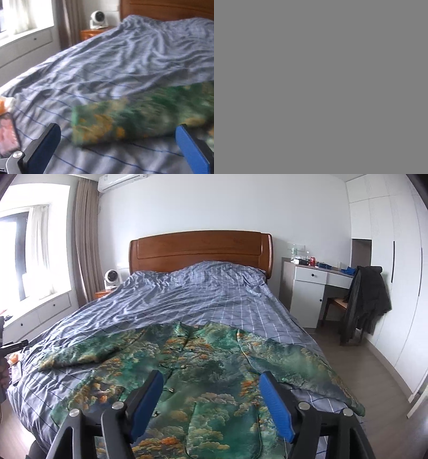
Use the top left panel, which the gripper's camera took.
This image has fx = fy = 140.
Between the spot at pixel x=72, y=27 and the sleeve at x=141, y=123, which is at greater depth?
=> The spot at pixel x=72, y=27.
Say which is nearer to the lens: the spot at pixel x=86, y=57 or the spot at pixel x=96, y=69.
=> The spot at pixel x=96, y=69.
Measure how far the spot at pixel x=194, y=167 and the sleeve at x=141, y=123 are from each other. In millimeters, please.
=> 225 mm.
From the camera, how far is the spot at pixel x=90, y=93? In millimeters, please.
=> 453 mm.
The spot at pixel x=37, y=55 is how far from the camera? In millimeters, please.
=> 1758 mm.
